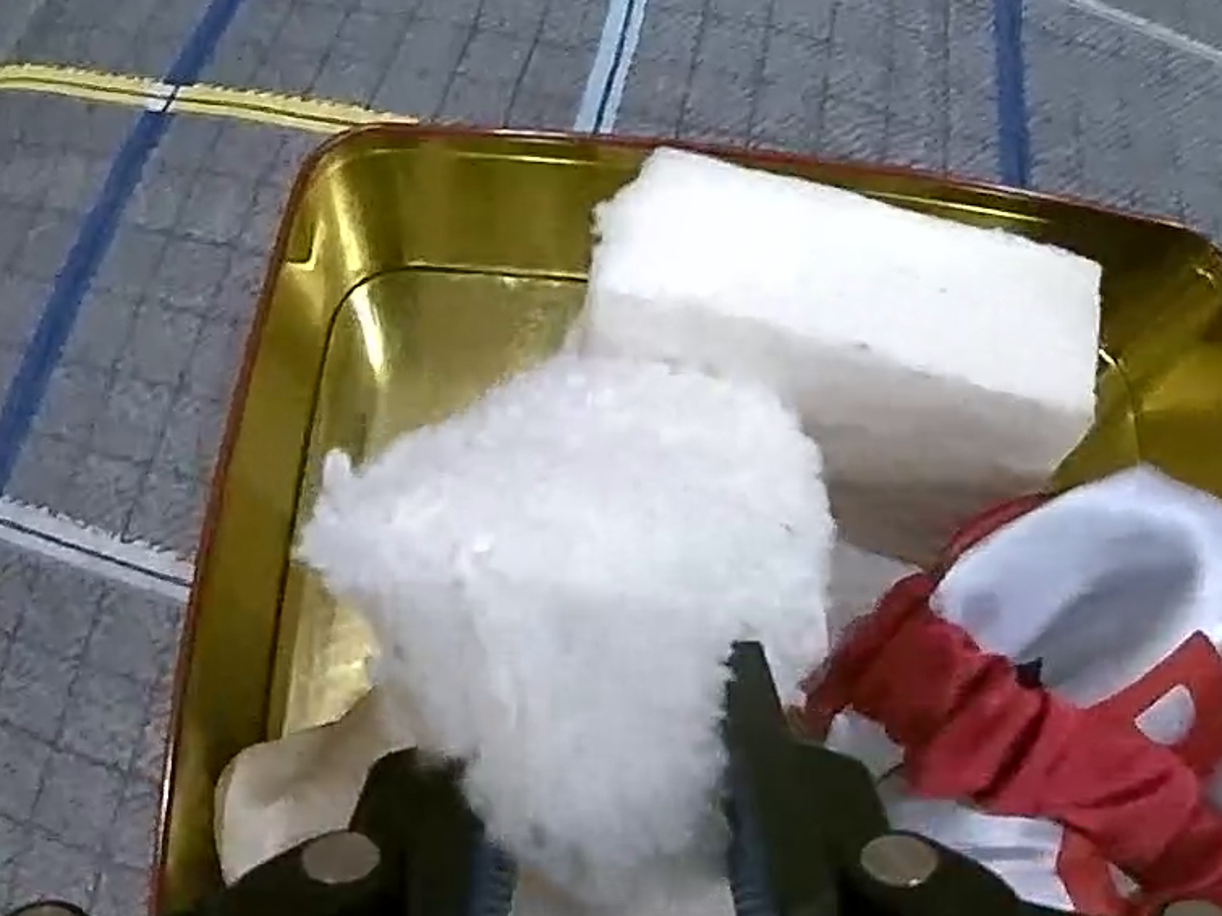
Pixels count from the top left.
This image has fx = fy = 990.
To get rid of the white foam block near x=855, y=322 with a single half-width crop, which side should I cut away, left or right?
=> right
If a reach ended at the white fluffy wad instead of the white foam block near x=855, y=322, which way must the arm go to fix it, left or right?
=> right
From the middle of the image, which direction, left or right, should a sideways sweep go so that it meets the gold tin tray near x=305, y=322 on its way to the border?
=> left
